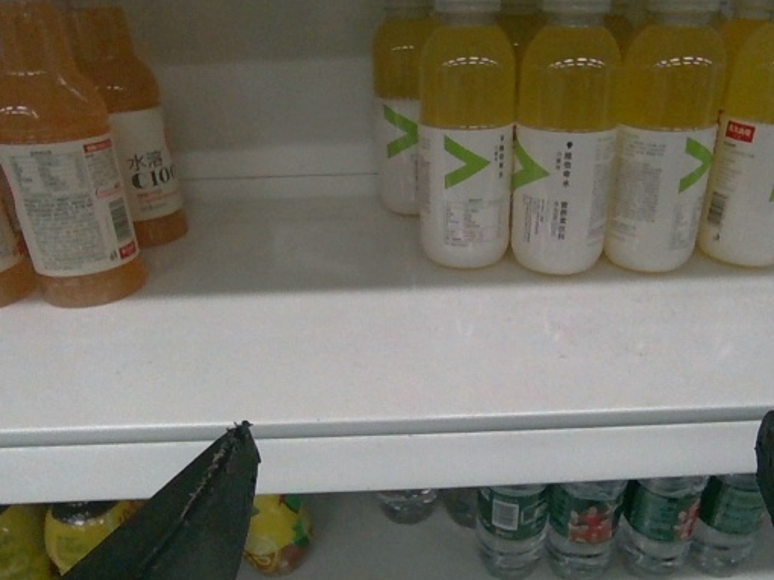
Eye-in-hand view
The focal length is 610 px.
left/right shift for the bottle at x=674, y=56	13.0 centimetres to the right.
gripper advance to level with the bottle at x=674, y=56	31.9 centimetres.
